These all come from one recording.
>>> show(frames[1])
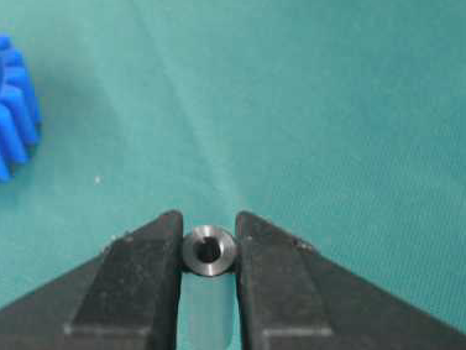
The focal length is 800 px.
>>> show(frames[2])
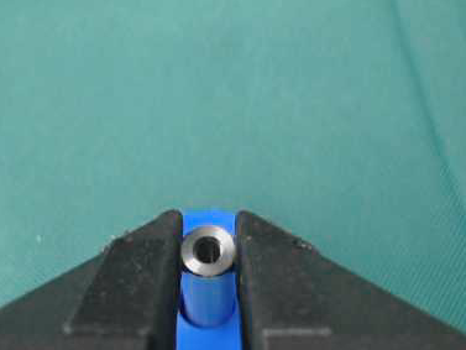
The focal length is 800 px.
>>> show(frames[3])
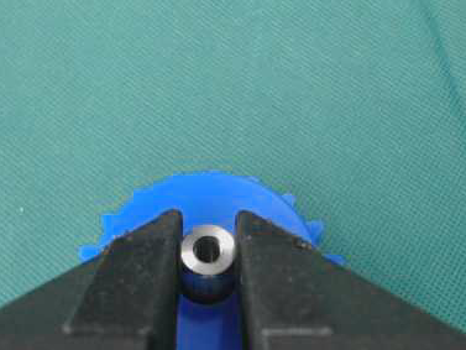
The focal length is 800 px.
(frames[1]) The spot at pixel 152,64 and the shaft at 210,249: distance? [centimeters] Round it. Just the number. 19
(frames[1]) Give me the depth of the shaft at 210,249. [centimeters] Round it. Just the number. 15
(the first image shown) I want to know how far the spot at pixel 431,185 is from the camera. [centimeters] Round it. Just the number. 30
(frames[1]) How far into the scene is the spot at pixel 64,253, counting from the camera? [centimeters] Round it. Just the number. 28
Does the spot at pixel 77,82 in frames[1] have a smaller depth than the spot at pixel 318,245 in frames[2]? No.
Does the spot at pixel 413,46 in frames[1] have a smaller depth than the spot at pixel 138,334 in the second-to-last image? No.
